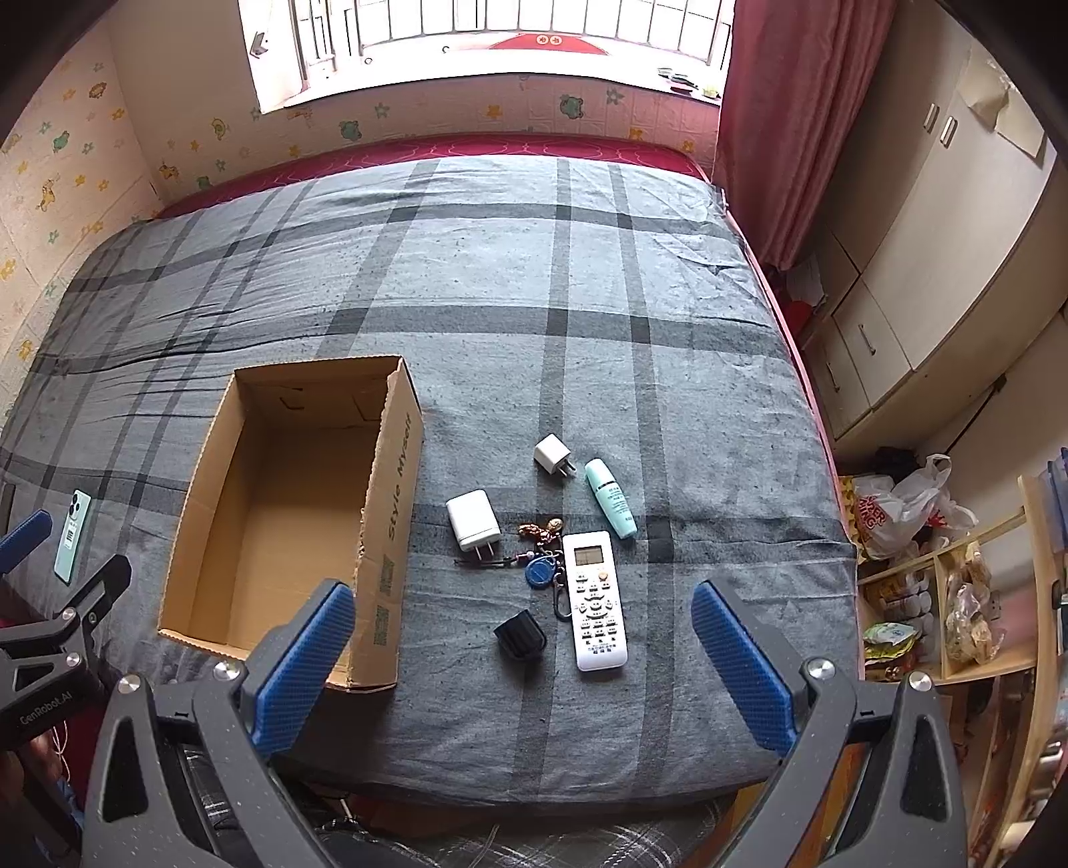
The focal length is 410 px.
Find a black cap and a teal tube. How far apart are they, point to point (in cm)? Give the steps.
Black cap: pixel (519, 636), depth ≈ 33.8 cm
Teal tube: pixel (609, 498), depth ≈ 40.8 cm
Difference across the image ≈ 14.7 cm
Depth difference = 40.8 - 33.8 = 7.0 cm
Total distance = sqrt(difference across the image^2 + depth difference^2) = sqrt(14.7^2 + 7.0^2) = 16.3 cm
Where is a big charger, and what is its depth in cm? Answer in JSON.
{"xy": [472, 519], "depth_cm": 39.6}
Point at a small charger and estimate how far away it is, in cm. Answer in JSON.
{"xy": [553, 456], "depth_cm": 43.0}
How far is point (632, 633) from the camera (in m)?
0.363
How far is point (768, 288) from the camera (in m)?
0.656
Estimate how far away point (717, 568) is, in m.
0.387
